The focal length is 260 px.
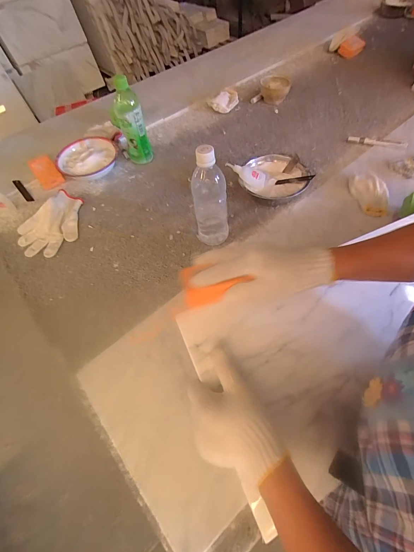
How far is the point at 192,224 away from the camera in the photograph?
2.019ft

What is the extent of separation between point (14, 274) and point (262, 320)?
0.54 m

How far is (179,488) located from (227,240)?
438mm

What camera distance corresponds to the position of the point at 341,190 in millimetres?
636

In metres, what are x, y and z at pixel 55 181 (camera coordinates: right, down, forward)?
(-0.403, -0.251, 0.703)

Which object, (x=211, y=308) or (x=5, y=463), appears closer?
(x=211, y=308)

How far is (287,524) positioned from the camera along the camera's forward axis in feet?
0.85

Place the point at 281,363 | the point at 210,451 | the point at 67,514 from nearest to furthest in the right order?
the point at 210,451, the point at 281,363, the point at 67,514

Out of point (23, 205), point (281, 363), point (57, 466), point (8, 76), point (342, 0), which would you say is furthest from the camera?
point (8, 76)

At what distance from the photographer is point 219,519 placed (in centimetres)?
33.1

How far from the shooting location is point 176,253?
1.900ft

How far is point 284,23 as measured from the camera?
1.19 metres

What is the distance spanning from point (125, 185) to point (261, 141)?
41.3 cm

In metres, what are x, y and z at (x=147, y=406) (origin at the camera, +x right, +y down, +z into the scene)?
(-0.091, 0.200, 0.406)

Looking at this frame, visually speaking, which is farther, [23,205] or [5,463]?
[5,463]

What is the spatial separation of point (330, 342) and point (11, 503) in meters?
1.28

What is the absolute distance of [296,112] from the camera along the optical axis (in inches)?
32.01

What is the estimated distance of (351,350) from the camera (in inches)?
15.82

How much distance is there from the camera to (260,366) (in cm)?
36.3

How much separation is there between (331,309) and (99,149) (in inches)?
28.22

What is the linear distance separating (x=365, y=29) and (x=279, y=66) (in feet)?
1.45

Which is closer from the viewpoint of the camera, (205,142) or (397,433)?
(397,433)

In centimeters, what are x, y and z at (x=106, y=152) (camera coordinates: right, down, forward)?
(-27.6, -33.7, 72.3)
